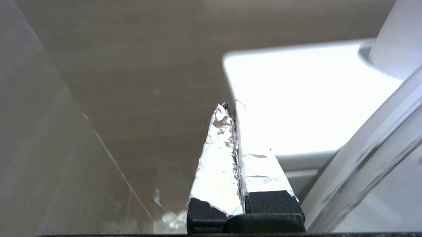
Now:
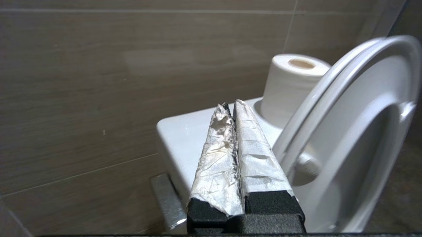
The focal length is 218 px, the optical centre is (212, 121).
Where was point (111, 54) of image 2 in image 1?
out of view
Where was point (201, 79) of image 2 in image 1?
[283, 20]
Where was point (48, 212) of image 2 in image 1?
[120, 141]
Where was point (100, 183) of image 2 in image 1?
[163, 125]
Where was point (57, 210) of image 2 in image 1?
[127, 142]
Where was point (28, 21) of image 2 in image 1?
out of view
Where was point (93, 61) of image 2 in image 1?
out of view
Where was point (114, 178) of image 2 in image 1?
[177, 122]
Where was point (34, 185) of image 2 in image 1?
[109, 114]
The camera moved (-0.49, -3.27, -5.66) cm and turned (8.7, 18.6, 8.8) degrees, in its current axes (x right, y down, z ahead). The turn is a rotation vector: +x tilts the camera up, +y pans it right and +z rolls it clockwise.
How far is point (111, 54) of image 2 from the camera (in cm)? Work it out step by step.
Match in image 1: out of view, so can't triangulate
Depth ≈ 37.2 cm
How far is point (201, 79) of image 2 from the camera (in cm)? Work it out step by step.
Match in image 1: (283, 20)
Lens distortion: small
Corrected for the turn = (283, 20) rotated by (-8.7, -18.6, -8.8) degrees = (196, 57)
Shift in y = 57 − 79 = -22 px
Pixels from centre = 57 − 121 = -64 px
Depth = (focal length × move down − pixels from centre × move ahead) ÷ shift = (218 × (-3.27) − (-64) × (-5.66)) ÷ (-22) = (-712.86 − 362.24) ÷ (-22) = -1075.1 ÷ (-22) = 48.9 cm
